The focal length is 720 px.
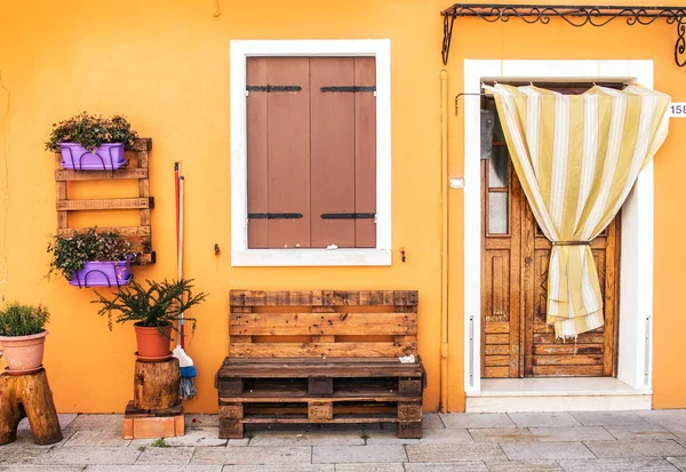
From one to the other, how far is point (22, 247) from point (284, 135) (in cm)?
223

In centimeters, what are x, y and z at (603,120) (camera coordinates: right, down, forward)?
(202, -90, 559)

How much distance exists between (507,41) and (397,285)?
6.87 ft

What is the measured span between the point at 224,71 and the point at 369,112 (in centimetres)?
117

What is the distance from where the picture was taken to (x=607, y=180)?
5.66m

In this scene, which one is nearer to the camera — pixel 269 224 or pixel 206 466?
pixel 206 466

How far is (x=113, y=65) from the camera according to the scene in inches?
220

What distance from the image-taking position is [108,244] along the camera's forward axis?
5.29 m

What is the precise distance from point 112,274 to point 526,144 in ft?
10.8

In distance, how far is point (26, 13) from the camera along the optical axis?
18.3 ft

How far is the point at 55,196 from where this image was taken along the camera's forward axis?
5.61 meters

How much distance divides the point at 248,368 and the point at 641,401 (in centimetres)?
313

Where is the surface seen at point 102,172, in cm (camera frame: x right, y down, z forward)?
(-185, -49, 553)

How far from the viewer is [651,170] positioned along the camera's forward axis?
224 inches

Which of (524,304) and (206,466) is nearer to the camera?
(206,466)

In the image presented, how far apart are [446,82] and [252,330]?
2444 mm

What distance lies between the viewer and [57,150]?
5.38 meters

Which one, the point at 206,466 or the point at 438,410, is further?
the point at 438,410

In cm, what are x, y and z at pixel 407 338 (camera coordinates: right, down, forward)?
(50, 80, 559)

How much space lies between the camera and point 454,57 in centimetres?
564

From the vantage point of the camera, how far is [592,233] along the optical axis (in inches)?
227
